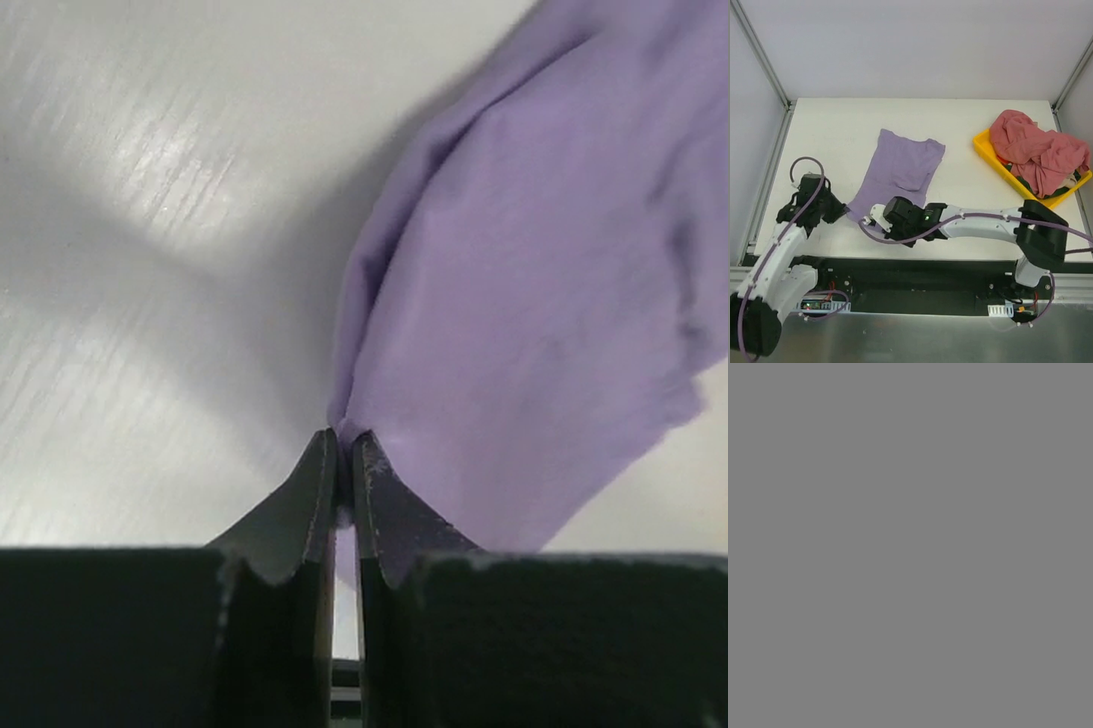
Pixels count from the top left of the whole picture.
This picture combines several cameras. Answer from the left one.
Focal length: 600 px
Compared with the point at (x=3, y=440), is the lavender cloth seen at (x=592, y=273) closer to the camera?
no
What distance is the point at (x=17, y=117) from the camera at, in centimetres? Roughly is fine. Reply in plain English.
The z-distance from the camera to the point at (x=17, y=117) is 14 centimetres.
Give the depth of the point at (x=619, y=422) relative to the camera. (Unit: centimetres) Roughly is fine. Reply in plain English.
The range from the camera to the point at (x=619, y=422) is 33 centimetres.
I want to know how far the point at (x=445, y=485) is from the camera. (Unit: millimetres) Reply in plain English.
The point at (x=445, y=485) lies at roughly 276 millimetres from the camera.
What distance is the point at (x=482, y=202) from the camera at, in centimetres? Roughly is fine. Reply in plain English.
Looking through the camera, the point at (x=482, y=202) is about 22 centimetres away.
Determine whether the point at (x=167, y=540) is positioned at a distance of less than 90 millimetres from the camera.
no
